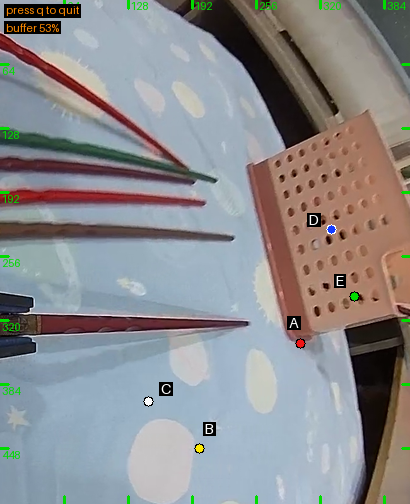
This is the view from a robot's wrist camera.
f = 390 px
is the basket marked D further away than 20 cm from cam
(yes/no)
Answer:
Yes
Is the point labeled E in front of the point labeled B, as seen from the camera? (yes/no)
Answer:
No
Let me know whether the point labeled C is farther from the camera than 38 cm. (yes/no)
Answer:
No
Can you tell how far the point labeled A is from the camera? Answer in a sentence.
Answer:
The point labeled A sits about 36.8 cm away.
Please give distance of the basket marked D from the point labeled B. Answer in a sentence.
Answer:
They're about 22.1 cm apart.
